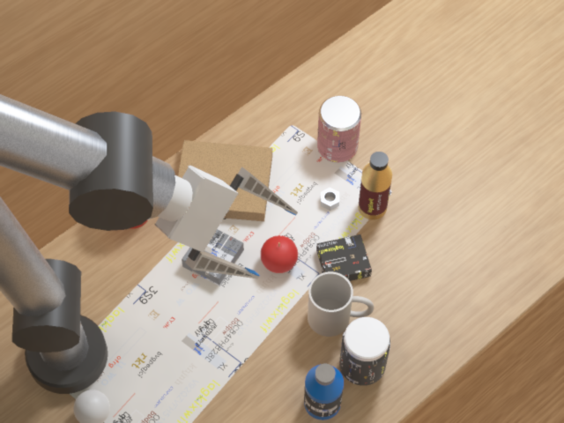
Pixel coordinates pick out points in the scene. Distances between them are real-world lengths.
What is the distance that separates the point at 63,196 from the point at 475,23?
979 millimetres

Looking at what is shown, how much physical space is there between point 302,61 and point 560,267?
1.13 meters

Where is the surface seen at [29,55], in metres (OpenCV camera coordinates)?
(-0.469, -0.289, 2.113)

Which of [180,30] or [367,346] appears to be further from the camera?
[180,30]

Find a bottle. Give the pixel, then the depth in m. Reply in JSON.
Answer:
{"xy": [374, 187], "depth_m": 1.886}

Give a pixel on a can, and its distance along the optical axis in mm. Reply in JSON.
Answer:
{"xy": [338, 129], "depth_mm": 1945}

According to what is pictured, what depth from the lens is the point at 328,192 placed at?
199.1 centimetres

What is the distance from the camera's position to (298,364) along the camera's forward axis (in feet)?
6.06

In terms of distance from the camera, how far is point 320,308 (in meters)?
1.79

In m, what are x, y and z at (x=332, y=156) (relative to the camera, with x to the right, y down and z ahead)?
(0.090, -0.098, 2.019)

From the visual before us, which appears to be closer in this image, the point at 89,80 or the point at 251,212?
the point at 251,212

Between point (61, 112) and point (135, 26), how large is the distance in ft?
0.75

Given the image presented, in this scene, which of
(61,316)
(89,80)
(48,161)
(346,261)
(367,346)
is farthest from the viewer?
(89,80)

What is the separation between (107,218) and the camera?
135.0 cm

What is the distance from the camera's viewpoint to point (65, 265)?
5.490 feet

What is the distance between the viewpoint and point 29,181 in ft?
7.86

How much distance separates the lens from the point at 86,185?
130.0 cm

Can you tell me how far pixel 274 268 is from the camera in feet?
6.21

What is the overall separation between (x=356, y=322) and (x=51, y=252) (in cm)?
55.3
